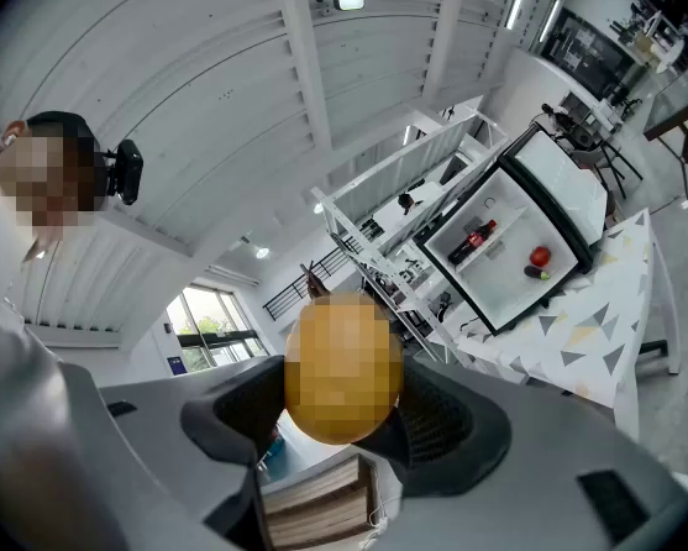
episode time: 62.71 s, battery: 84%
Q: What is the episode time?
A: 62.71 s
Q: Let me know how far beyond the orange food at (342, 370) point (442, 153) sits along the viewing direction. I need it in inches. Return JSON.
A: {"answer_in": 62}
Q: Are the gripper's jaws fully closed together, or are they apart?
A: The jaws are apart, closed only as far as the item held between them.
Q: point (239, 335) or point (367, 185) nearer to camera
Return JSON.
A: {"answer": "point (367, 185)"}
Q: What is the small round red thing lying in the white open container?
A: It looks like a tomato.
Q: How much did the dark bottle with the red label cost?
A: The photo can't tell me that.
